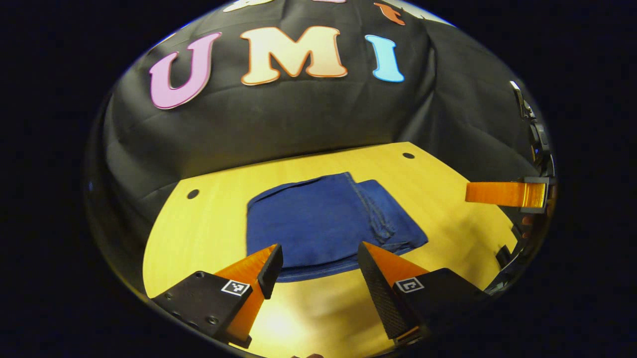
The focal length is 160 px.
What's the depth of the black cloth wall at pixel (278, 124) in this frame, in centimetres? 47.3 centimetres
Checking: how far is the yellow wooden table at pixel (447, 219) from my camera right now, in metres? 0.287 metres
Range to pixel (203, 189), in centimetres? 44.4 centimetres
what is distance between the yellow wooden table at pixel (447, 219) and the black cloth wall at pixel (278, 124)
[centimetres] 57.8 centimetres
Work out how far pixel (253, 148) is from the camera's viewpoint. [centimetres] 50.9 centimetres
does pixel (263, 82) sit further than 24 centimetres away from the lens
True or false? True
